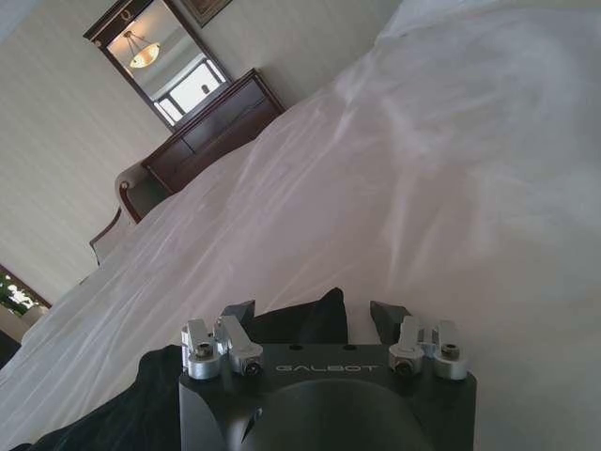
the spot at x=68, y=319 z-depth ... 744 mm.
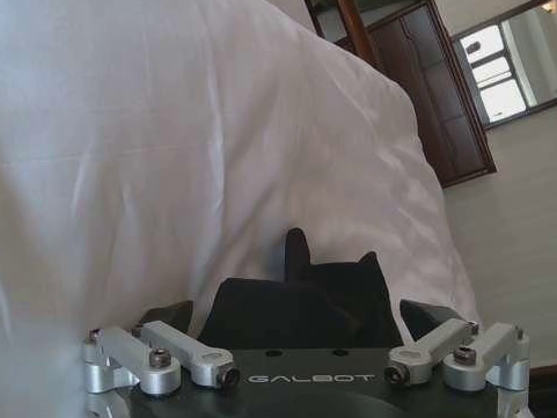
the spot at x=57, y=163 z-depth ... 131 mm.
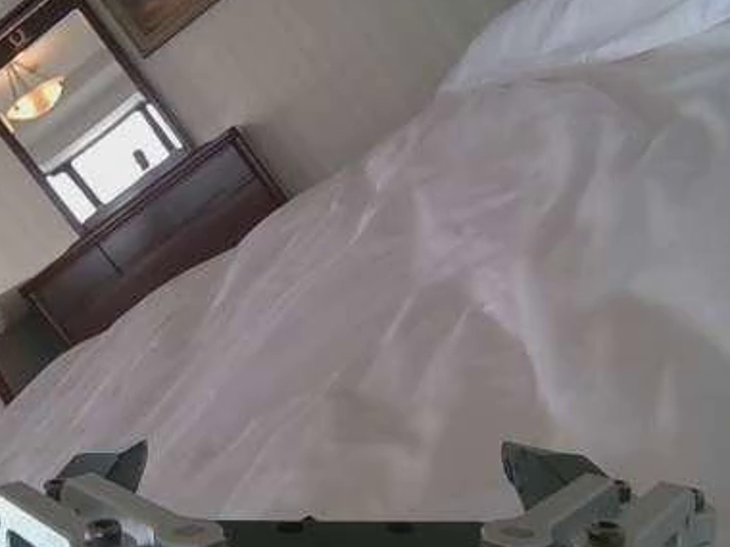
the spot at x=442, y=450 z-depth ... 330 mm.
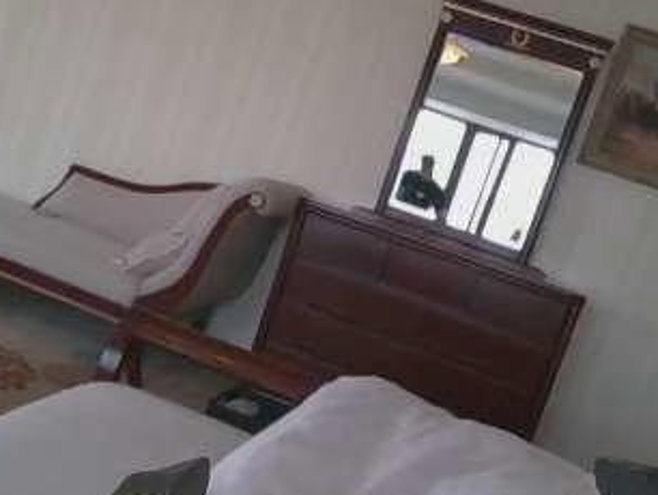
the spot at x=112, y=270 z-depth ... 3250 mm.
